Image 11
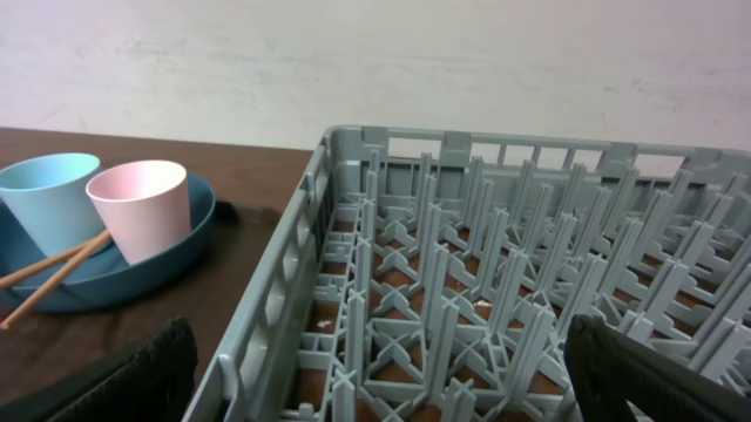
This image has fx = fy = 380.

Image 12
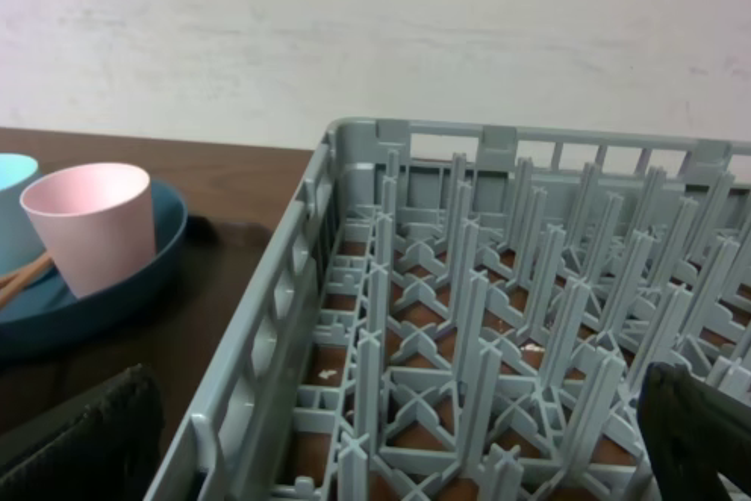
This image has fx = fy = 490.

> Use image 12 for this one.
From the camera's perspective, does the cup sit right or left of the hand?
left
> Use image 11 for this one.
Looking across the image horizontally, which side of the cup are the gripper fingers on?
right
